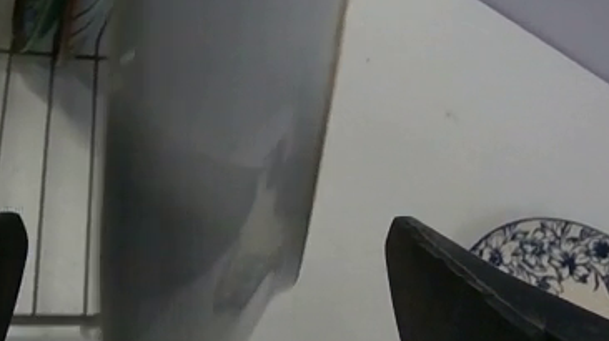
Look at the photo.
To set a cup down right next to the blue-floral plate at (563, 256), which side of the image should it go on, left or right?
right
In the picture, is moving to the blue-floral plate at (563, 256) from the centre a move towards or away from the right edge?
towards
